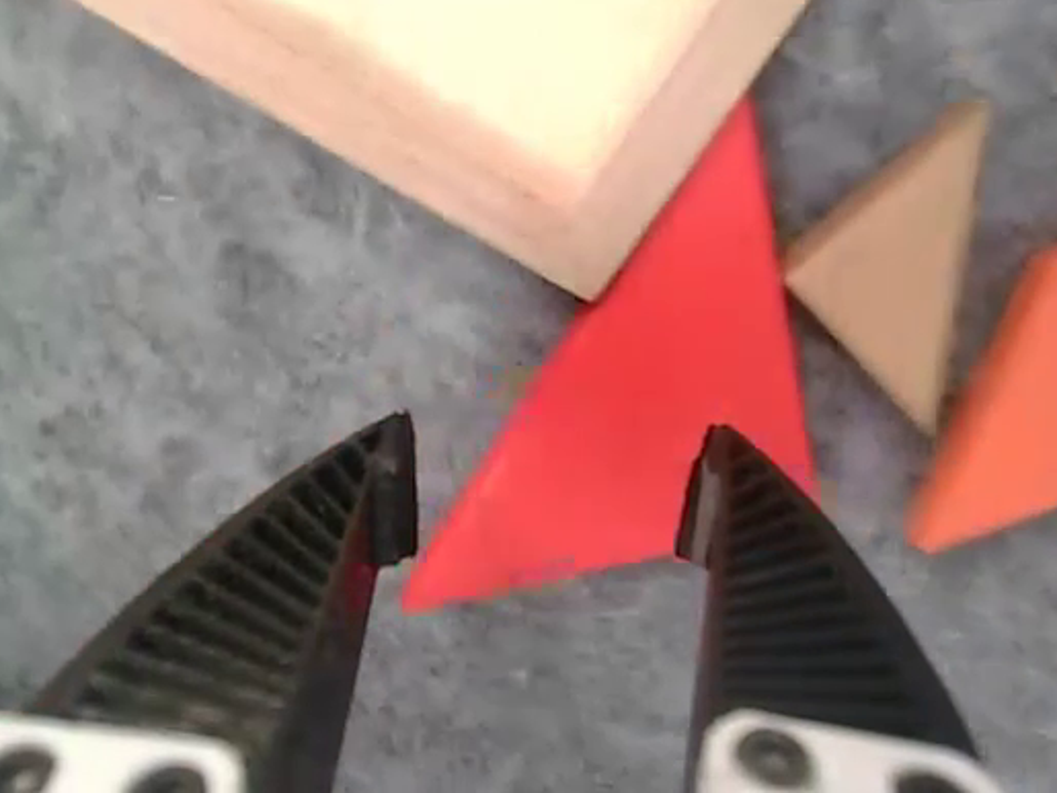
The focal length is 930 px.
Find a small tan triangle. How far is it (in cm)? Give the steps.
Position in the image: (887, 261)
Endpoints: (798, 240), (963, 269)
Size in the image = sqrt((963 - 798)^2 + (269 - 240)^2) = 168 px
Real size ≈ 2.4 cm
Depth = focal length * real size / size in the image = 930 * 2.4 / 168 = 13.3 cm
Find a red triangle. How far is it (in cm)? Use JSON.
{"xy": [639, 401], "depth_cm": 14.5}
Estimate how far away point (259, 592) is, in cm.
9.3
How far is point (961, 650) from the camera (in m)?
0.170
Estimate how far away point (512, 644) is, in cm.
17.0
